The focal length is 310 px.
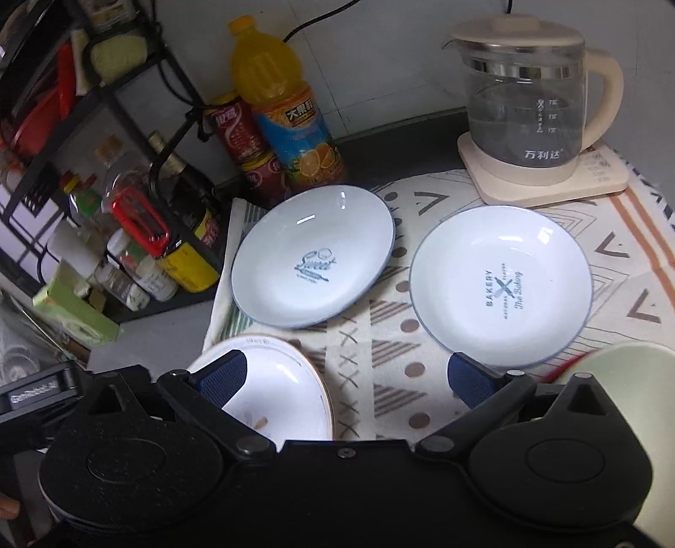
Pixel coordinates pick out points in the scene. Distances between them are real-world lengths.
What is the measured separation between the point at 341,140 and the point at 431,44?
8.20 inches

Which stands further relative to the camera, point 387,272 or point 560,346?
point 387,272

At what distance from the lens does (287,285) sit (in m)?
0.381

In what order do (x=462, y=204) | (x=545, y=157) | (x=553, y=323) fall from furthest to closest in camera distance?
(x=462, y=204) → (x=545, y=157) → (x=553, y=323)

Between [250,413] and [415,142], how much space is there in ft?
1.401

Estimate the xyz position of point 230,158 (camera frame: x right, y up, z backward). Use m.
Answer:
(-0.170, 0.176, -0.418)

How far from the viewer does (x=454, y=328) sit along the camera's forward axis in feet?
0.894

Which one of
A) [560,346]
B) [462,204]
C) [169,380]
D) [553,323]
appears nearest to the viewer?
[169,380]

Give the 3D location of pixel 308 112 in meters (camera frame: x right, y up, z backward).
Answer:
(-0.047, 0.205, -0.348)

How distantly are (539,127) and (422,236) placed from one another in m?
0.183

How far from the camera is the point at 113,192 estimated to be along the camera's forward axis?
27.8 centimetres

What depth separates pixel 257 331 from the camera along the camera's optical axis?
0.355m

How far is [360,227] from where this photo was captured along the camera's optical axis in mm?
374

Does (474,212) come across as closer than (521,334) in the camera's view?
No

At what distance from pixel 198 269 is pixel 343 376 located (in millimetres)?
231

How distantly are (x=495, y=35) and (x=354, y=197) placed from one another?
0.257m

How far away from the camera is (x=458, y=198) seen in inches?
14.34

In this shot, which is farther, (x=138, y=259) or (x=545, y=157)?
(x=138, y=259)

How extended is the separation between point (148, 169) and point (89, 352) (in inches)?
18.32

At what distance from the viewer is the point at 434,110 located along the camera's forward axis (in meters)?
0.426

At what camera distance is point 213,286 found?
0.394m

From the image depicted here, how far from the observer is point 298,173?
0.410 metres

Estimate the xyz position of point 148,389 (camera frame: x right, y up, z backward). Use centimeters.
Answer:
(-5.9, -3.3, -7.6)
